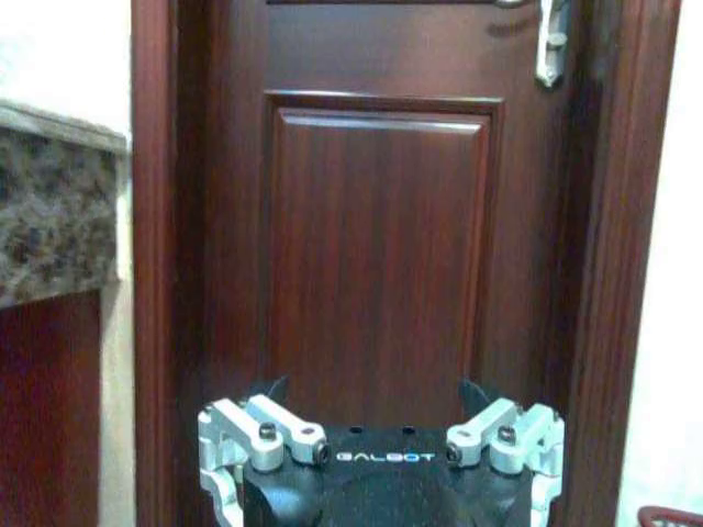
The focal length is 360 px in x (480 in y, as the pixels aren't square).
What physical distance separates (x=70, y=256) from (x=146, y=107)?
0.709ft

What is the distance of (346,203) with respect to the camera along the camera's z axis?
0.675m

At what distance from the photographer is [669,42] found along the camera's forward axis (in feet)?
1.561

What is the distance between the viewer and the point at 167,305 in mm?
626

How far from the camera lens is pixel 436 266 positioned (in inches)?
25.90

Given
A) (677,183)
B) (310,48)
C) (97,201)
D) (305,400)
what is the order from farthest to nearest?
1. (305,400)
2. (310,48)
3. (97,201)
4. (677,183)

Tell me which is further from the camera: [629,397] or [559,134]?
[559,134]

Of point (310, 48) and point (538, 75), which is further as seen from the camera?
point (310, 48)

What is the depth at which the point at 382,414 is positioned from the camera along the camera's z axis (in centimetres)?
69.3

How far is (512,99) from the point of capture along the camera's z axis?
616 millimetres

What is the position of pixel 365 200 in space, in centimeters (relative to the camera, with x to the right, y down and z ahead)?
(1.4, -9.4, 66.9)

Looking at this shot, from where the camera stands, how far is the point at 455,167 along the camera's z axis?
64.0 cm

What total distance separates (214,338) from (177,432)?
14.7cm

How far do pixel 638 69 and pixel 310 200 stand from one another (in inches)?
20.85

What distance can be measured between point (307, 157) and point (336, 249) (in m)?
0.144

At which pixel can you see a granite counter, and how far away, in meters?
[55,210], 0.511 meters

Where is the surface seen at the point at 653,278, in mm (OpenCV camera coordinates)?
(434, 13, 517)

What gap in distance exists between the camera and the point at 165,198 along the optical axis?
61.1 centimetres
